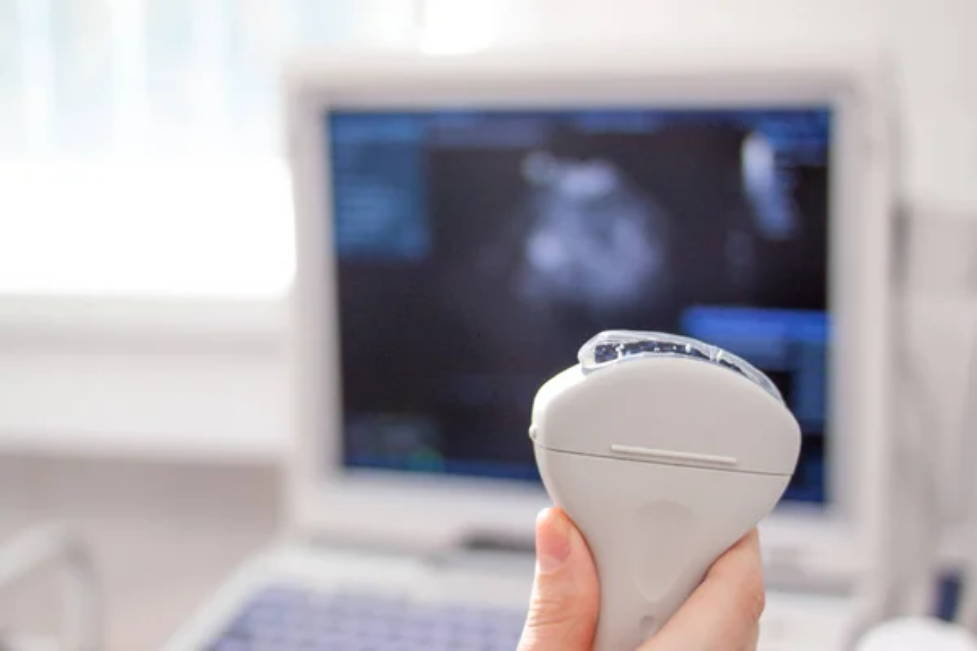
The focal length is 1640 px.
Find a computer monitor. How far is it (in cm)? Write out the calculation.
Position in the image: (569, 259)
Edge pixels: (295, 293), (886, 244)
Apparent size = sqrt((886 - 295)^2 + (293 - 244)^2) = 593 px
Physical size ≈ 32.3 cm
Depth = focal length * physical size / apparent size = 1640 * 32.3 / 593 = 89.3 cm
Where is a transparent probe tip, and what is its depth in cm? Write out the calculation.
Position in the image: (665, 347)
Edge pixels: (587, 342), (775, 386)
Apparent size = sqrt((775 - 587)^2 + (386 - 342)^2) = 193 px
Physical size ≈ 5.9 cm
Depth = focal length * physical size / apparent size = 1640 * 5.9 / 193 = 50.1 cm
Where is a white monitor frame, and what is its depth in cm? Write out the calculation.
Position in the image: (598, 88)
Edge pixels: (295, 308), (886, 244)
Apparent size = sqrt((886 - 295)^2 + (308 - 244)^2) = 594 px
Physical size ≈ 31.6 cm
Depth = focal length * physical size / apparent size = 1640 * 31.6 / 594 = 87.2 cm
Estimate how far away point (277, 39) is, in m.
1.209
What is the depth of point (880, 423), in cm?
84.4
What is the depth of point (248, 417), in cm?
121.0
